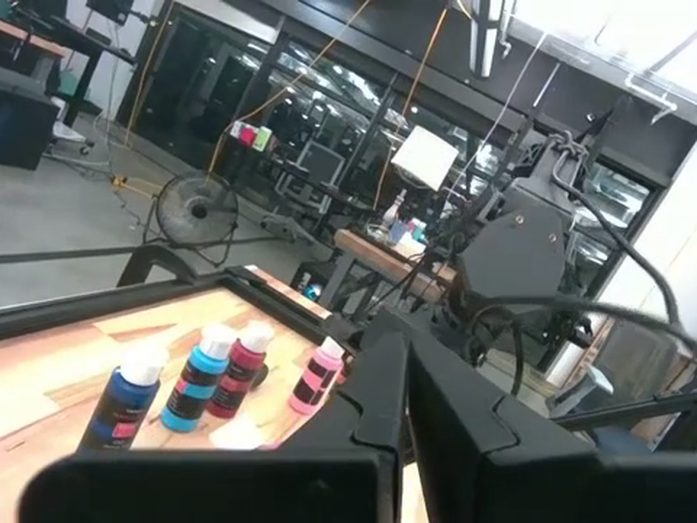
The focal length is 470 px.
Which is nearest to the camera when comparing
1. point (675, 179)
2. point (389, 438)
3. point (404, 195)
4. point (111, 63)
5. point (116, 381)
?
point (389, 438)

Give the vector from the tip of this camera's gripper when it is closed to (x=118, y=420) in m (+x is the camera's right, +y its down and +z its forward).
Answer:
(-0.174, 0.090, 0.222)

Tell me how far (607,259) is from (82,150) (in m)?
4.170

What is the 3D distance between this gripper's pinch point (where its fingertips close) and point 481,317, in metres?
0.250

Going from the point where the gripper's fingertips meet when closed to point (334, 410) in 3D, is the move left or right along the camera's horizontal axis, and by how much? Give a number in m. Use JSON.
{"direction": "left", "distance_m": 0.017}

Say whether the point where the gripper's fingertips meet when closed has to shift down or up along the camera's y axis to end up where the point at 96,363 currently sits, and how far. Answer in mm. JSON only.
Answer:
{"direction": "down", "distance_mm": 77}

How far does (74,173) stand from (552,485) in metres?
4.287

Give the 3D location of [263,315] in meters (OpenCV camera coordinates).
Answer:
(-0.136, 0.088, 0.765)

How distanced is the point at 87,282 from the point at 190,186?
3.238 ft

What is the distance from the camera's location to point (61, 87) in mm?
3784

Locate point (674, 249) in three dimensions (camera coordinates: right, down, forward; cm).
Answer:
(236.8, -9.0, 328.4)

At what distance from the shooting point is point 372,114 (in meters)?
3.834

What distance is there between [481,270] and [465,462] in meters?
0.236

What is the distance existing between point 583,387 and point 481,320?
1.956 meters

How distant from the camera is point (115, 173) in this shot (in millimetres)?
3912

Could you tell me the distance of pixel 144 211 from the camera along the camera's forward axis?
3.636 m

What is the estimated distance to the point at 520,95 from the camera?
3.587 metres

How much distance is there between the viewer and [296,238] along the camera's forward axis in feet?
12.597

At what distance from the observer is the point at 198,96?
4221 mm

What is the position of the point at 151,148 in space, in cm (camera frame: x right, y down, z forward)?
(-172.7, -99.1, 421.9)

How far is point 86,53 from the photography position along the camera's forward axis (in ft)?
11.866

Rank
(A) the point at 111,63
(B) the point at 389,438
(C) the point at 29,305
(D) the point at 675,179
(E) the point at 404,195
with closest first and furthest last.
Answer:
1. (B) the point at 389,438
2. (C) the point at 29,305
3. (E) the point at 404,195
4. (D) the point at 675,179
5. (A) the point at 111,63

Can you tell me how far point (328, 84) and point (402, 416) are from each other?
414.2 cm

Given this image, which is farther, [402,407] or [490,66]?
[490,66]

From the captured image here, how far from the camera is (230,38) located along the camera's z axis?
415.3 centimetres

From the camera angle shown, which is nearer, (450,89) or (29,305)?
(29,305)

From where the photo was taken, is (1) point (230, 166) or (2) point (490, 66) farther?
(1) point (230, 166)
